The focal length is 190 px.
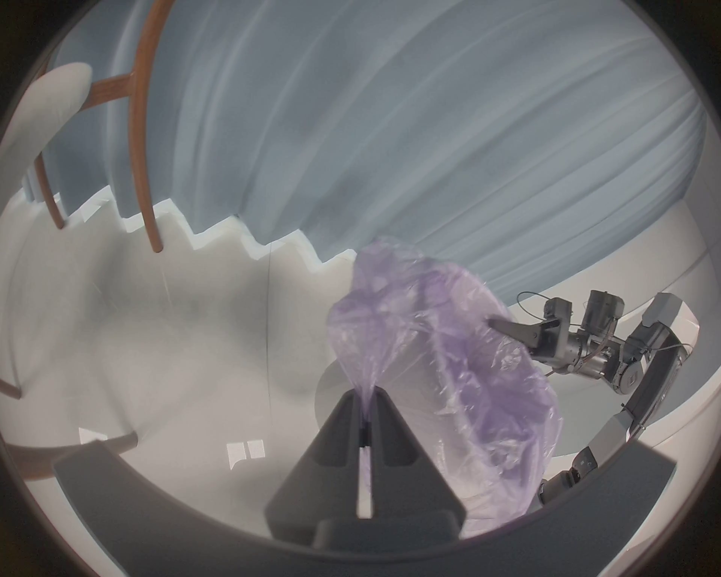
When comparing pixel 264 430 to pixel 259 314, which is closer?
pixel 264 430

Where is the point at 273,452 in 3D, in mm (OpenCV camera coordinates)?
(-192, 359, 326)

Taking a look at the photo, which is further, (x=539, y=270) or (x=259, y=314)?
(x=539, y=270)

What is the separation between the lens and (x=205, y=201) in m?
0.328

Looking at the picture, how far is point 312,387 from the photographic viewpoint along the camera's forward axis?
1.509 ft

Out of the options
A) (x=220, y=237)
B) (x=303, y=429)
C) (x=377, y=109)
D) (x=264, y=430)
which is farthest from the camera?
(x=220, y=237)

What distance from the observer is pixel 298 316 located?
0.523 metres

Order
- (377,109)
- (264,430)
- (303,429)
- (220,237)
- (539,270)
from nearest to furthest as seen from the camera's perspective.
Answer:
(377,109)
(264,430)
(303,429)
(220,237)
(539,270)

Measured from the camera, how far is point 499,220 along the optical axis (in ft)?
1.874

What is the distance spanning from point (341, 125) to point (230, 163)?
234 millimetres

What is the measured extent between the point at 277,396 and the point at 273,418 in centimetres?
5.1

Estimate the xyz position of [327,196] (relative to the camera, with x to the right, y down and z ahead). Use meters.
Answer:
(-0.093, -0.254, 0.502)

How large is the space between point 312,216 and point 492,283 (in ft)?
3.867

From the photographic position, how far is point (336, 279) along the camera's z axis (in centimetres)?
67.3

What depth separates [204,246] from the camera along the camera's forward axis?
41.7 cm

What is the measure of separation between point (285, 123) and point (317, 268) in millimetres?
432

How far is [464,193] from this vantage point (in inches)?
18.61

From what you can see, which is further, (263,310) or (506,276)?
(506,276)

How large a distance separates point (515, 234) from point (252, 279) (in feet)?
3.188

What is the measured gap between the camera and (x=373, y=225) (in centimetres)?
64.8

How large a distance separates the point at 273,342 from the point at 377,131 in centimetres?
55.1

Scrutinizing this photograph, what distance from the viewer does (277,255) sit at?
22.01 inches

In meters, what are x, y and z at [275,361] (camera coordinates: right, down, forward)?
(-0.206, 0.175, 0.431)
